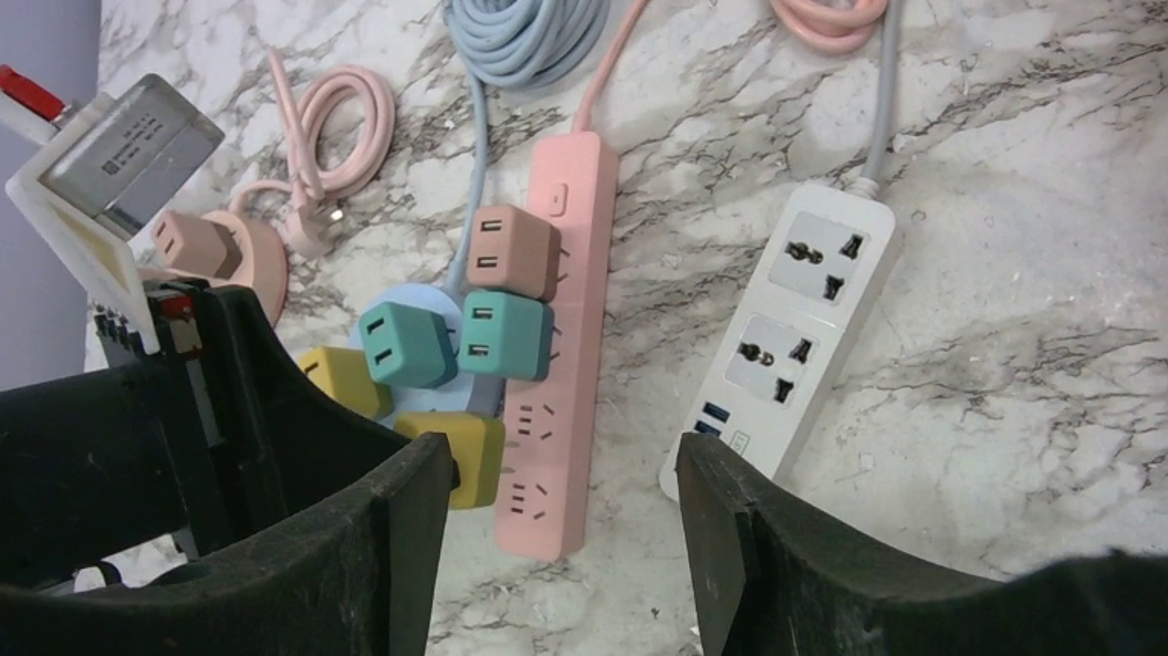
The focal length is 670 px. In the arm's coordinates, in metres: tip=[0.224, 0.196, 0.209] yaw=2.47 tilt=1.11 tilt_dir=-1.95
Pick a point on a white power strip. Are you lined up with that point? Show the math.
White power strip: at (832, 250)
Going straight down, the gripper lands at: (784, 454)
Error right in the image: about 0.033 m
Error up in the image: about 0.087 m
Image right, in the arm's axes = (cos(yaw), sin(yaw)) = (cos(2.47), sin(2.47)) = (-0.783, 0.622)
Image up, in the arm's axes = (-sin(yaw), cos(yaw)) = (-0.622, -0.783)
Move = error right * image right + error up * image up = 0.033 * (-0.783, 0.622) + 0.087 * (-0.622, -0.783) = (-0.080, -0.048) m
Goal = tip + move = (0.224, 0.196) + (-0.080, -0.048) = (0.144, 0.148) m
Length of the move = sqrt((-0.080)^2 + (-0.048)^2) = 0.093 m
Lined up (within 0.02 m)? 0.093 >= 0.02, so no
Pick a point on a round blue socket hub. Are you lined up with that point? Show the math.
Round blue socket hub: at (471, 392)
Going straight down, the gripper lands at: (784, 454)
Error right in the image: about -0.166 m
Error up in the image: about 0.037 m
Image right, in the arm's axes = (cos(yaw), sin(yaw)) = (cos(2.47), sin(2.47)) = (-0.783, 0.622)
Image up, in the arm's axes = (-sin(yaw), cos(yaw)) = (-0.622, -0.783)
Move = error right * image right + error up * image up = -0.166 * (-0.783, 0.622) + 0.037 * (-0.622, -0.783) = (0.107, -0.132) m
Goal = tip + move = (0.224, 0.196) + (0.107, -0.132) = (0.331, 0.064) m
Length of the move = sqrt(0.107^2 + (-0.132)^2) = 0.170 m
Lined up (within 0.02 m)? 0.170 >= 0.02, so no
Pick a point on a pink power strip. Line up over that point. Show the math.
Pink power strip: at (549, 418)
Going straight down, the gripper lands at: (784, 454)
Error right in the image: about -0.114 m
Error up in the image: about 0.020 m
Image right, in the arm's axes = (cos(yaw), sin(yaw)) = (cos(2.47), sin(2.47)) = (-0.783, 0.622)
Image up, in the arm's axes = (-sin(yaw), cos(yaw)) = (-0.622, -0.783)
Move = error right * image right + error up * image up = -0.114 * (-0.783, 0.622) + 0.020 * (-0.622, -0.783) = (0.077, -0.087) m
Goal = tip + move = (0.224, 0.196) + (0.077, -0.087) = (0.301, 0.109) m
Length of the move = sqrt(0.077^2 + (-0.087)^2) = 0.116 m
Already lined up (within 0.02 m)? 0.116 >= 0.02, so no
